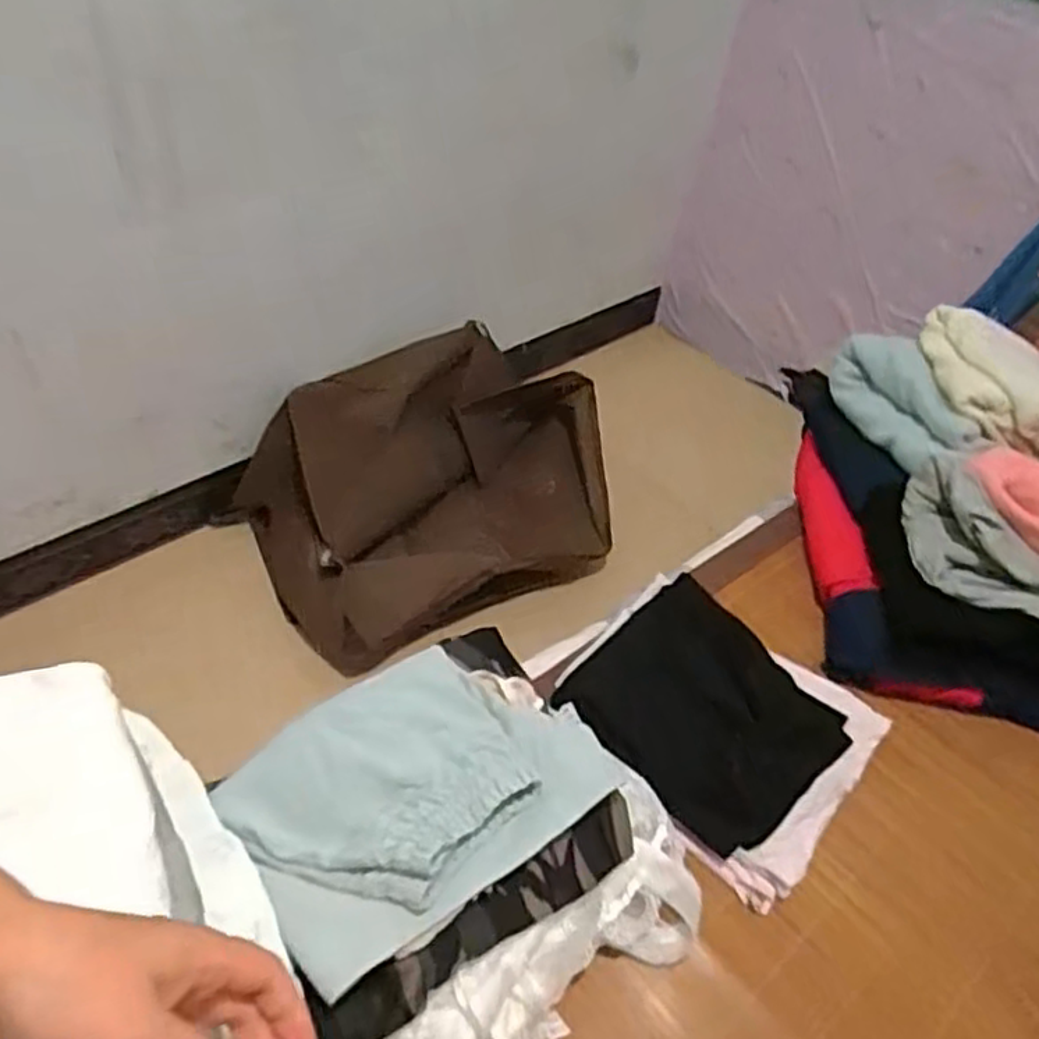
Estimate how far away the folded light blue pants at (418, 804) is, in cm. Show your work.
Edge pixels: (289, 956), (580, 721)
True span ≈ 29.5 cm
Span in the image = √((580 - 289)² + (956 - 721)²) = 374 px
Focal length ≈ 850 px
Depth = focal length · true span / span in the image = 850 · 29.5 / 374 = 67.0 cm
